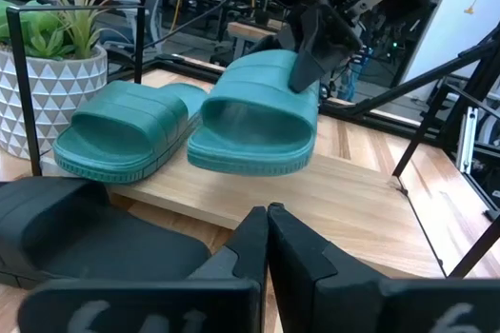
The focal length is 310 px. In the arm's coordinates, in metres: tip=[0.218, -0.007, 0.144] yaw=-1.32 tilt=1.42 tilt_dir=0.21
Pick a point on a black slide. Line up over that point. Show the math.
Black slide: at (33, 229)
Going straight down, the gripper lands: below the image
Gap right in the image ~ -0.130 m
Gap up in the image ~ 0.081 m
Image right, in the arm's axes = (cos(yaw), sin(yaw)) = (cos(-1.32), sin(-1.32)) = (0.248, -0.969)
Image up, in the arm's axes = (-sin(yaw), cos(yaw)) = (0.969, 0.248)
Move = gap right * image right + gap up * image up = -0.130 * (0.248, -0.969) + 0.081 * (0.969, 0.248) = (0.046, 0.146) m
Target = tip + move = (0.218, -0.007) + (0.046, 0.146) = (0.264, 0.139) m
Distance to move = sqrt(0.046**2 + 0.146**2) = 0.153 m
Lined up before moving (within 0.02 m)? 0.153 >= 0.02, so no
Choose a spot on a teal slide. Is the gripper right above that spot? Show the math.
Teal slide: at (132, 125)
Going straight down, the gripper lands: below the image
Gap right in the image ~ -0.096 m
Gap up in the image ~ 0.190 m
Image right, in the arm's axes = (cos(yaw), sin(yaw)) = (cos(-1.32), sin(-1.32)) = (0.248, -0.969)
Image up, in the arm's axes = (-sin(yaw), cos(yaw)) = (0.969, 0.248)
Move = gap right * image right + gap up * image up = -0.096 * (0.248, -0.969) + 0.190 * (0.969, 0.248) = (0.160, 0.140) m
Target = tip + move = (0.218, -0.007) + (0.160, 0.140) = (0.378, 0.133) m
Distance to move = sqrt(0.160**2 + 0.140**2) = 0.213 m
Lined up (within 0.02 m)? 0.213 >= 0.02, so no
